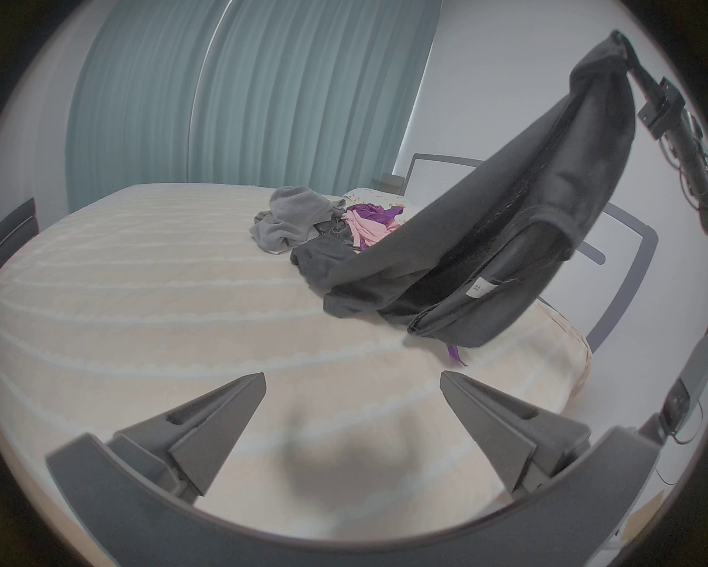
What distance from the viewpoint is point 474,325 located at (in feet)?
0.59

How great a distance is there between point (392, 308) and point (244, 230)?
1.360 ft

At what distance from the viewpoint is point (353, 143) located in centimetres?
136.0

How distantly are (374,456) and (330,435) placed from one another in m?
0.04

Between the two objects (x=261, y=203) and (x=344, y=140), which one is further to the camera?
(x=344, y=140)

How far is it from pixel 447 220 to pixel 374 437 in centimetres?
20.6

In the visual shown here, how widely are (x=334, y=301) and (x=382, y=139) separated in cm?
171.7

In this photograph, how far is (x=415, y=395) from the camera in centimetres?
19.2

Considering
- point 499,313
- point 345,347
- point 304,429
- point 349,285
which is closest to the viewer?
point 304,429

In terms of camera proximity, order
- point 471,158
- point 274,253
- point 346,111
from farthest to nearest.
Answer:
point 346,111, point 471,158, point 274,253

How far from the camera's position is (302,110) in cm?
108.5

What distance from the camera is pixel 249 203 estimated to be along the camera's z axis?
667mm

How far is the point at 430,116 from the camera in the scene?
1.07 m

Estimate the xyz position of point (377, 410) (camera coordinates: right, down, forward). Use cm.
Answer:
(2.4, 12.8, 17.0)

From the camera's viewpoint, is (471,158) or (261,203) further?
(471,158)

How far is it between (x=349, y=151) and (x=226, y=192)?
1.08m

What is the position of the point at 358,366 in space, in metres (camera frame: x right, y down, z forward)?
(0.006, 0.097, 0.213)

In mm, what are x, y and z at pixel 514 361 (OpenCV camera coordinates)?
(292, 142, 265)

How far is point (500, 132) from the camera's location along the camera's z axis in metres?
0.62

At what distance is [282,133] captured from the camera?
3.765ft

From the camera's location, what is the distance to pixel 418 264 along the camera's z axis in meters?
0.19

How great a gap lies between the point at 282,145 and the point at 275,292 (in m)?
1.46

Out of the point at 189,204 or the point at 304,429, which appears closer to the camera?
the point at 304,429
